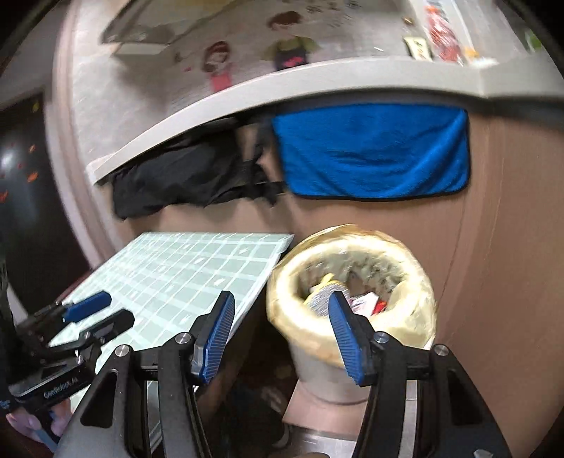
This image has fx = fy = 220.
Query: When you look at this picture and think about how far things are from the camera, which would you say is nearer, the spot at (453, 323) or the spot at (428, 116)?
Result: the spot at (428, 116)
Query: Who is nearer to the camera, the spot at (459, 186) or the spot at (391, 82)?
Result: the spot at (391, 82)
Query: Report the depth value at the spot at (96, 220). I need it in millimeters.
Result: 752 millimetres
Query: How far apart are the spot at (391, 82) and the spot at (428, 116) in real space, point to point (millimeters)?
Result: 82 millimetres
